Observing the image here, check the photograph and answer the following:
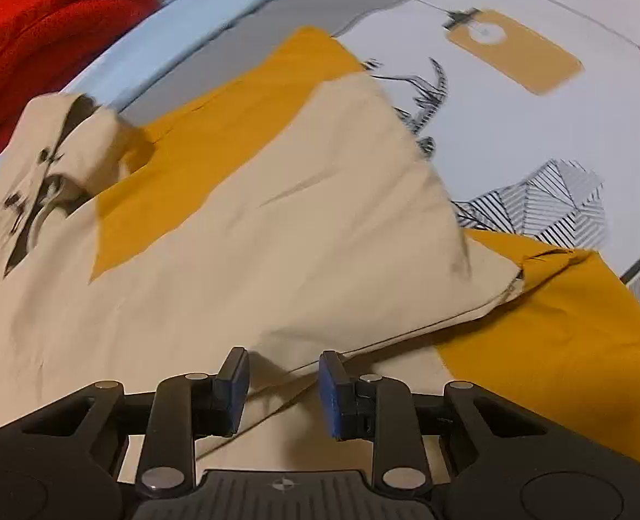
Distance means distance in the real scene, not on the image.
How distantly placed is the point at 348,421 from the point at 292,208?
0.468ft

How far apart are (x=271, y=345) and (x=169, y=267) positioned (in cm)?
10.8

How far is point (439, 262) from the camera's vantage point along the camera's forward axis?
0.174m

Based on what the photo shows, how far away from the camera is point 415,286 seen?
172mm

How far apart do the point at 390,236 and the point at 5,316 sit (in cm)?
31.1

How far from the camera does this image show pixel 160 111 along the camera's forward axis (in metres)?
0.394

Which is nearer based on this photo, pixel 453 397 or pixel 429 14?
pixel 453 397

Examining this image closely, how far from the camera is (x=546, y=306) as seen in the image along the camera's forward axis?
163mm

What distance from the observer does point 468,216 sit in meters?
0.206

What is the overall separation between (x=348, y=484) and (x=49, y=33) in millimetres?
642

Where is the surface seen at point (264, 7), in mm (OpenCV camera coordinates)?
(-64, -319, 445)

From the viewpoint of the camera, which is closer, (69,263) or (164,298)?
(164,298)

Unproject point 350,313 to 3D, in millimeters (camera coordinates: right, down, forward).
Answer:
(13, 21, 164)

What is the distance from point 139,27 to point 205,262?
48.0 centimetres

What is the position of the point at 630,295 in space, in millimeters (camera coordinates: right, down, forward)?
(141, 16, 147)

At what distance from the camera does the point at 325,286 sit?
17.9cm

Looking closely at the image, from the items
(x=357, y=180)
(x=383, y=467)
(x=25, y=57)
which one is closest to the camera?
(x=383, y=467)

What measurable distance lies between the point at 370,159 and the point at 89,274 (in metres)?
0.210

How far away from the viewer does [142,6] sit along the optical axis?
496mm

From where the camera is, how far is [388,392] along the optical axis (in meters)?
0.092

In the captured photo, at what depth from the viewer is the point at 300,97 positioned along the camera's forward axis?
27.5cm

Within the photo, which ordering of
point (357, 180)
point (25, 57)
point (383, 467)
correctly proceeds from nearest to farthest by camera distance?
point (383, 467), point (357, 180), point (25, 57)
